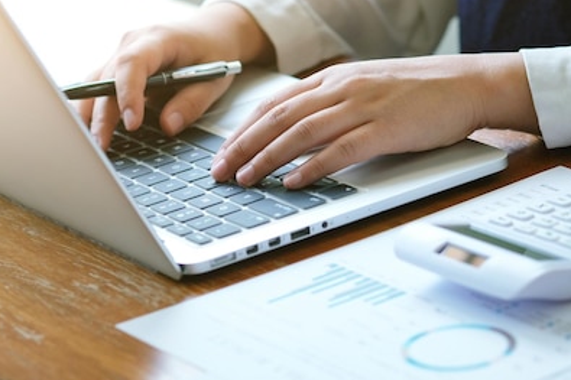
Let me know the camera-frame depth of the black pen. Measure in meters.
1.29
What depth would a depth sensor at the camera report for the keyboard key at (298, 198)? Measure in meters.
1.13
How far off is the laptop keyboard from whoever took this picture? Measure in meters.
1.17
